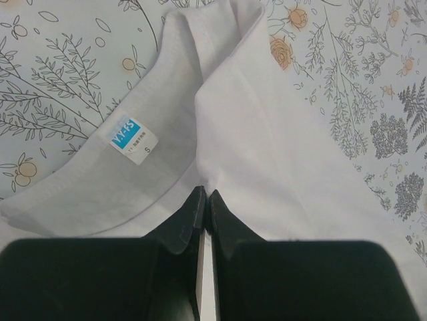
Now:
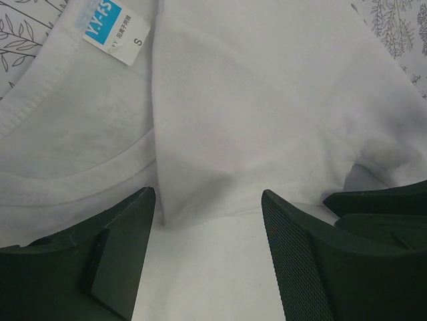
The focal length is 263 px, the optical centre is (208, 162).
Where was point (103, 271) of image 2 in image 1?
on the gripper
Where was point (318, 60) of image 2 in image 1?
[282, 154]
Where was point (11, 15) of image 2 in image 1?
[53, 105]
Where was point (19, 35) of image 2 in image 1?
[55, 118]
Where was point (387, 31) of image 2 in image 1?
[344, 138]
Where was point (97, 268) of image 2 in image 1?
on the gripper
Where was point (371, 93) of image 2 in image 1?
[329, 185]
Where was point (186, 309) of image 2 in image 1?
out of view
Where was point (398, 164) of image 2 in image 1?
hidden
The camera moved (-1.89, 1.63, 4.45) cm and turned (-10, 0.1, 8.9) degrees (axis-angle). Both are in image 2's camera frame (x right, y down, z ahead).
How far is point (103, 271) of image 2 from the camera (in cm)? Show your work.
Match in image 1: it moves with the camera, so can't triangulate
Depth by eye ≈ 8.1 cm
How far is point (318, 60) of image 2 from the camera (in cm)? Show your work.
Match in image 1: (282, 154)
Lens distortion: small
Without the rotation = (282, 154) rotated by (10, -0.1, -8.9) degrees = (278, 96)
Shift in x = 278 − 318 = -40 px
Pixels from centre = 278 − 208 = 70 px
Depth = (focal length × move right − pixels from centre × move ahead) / shift = (263 × (-1.89) − 70 × 4.45) / (-40) = (-497.07 − 311.5) / (-40) = -808.57 / (-40) = 20.2 cm
